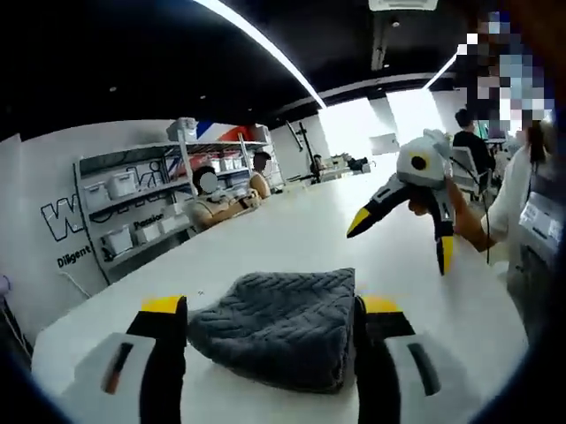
What's the range from the camera to the point at x=122, y=174?
Options: 2.5 meters | 1.4 meters | 4.3 meters
Answer: 1.4 meters
Judge whether the point at x=254, y=348 lies more than 0.07 meters away from the camera.
Options: No | Yes
Answer: Yes
Let me know whether the point at x=434, y=150 is farther from the camera than 0.1 meters.
Options: No | Yes
Answer: Yes
From the camera, how far is the point at x=320, y=215?
Options: 0.8 meters | 2.0 meters | 1.2 meters | 0.5 meters
Answer: 0.8 meters
The point at x=434, y=150 to the point at x=240, y=203, how far?
Options: 1.3 meters | 0.6 meters
Answer: 1.3 meters
Depth to the point at x=240, y=203, please.
Options: 2.8 meters | 1.4 meters | 5.8 meters | 0.7 meters
Answer: 1.4 meters
the depth at the point at x=213, y=150?
Options: 3.4 meters | 0.4 meters | 0.9 meters | 1.7 meters
Answer: 3.4 meters
What's the depth of the point at x=320, y=111 in this frame?
Options: 7.3 meters | 11.1 meters | 17.0 meters | 4.7 meters
Answer: 4.7 meters
